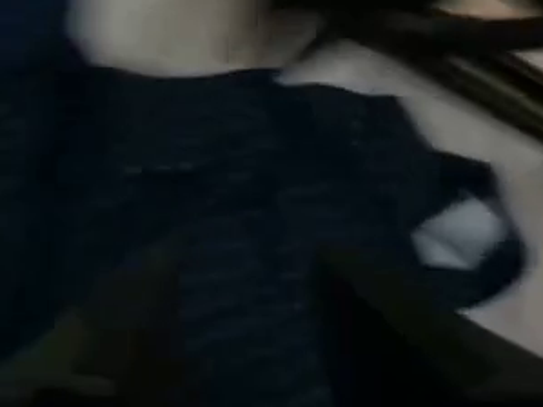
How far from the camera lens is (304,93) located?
40.2 centimetres

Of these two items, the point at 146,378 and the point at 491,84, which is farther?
the point at 491,84

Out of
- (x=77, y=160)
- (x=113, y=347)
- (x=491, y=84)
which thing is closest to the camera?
(x=113, y=347)

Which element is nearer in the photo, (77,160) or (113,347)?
(113,347)

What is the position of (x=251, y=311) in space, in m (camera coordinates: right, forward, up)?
(-0.012, 0.325, -0.058)

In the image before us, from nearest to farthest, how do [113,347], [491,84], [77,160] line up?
1. [113,347]
2. [77,160]
3. [491,84]

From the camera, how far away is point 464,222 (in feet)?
1.453

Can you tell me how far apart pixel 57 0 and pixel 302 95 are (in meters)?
0.169

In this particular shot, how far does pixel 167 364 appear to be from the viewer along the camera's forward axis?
8.7 cm

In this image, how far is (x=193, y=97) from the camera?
13.92 inches

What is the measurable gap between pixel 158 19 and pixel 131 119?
8.6cm

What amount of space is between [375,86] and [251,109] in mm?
123

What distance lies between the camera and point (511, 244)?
46.6cm

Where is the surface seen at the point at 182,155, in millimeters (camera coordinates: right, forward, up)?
(-52, 337, 28)

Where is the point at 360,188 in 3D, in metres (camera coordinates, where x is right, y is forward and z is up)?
(0.058, 0.400, 0.011)

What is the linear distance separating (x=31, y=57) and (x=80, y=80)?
2.9 centimetres

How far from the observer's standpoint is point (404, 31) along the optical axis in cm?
45.8

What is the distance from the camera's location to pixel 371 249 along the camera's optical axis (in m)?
0.386

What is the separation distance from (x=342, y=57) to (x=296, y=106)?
0.080 m

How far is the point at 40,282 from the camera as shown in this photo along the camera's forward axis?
27.7 centimetres

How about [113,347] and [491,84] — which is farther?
[491,84]

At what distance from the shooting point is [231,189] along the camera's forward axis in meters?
0.349

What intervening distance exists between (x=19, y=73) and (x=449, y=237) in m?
0.305
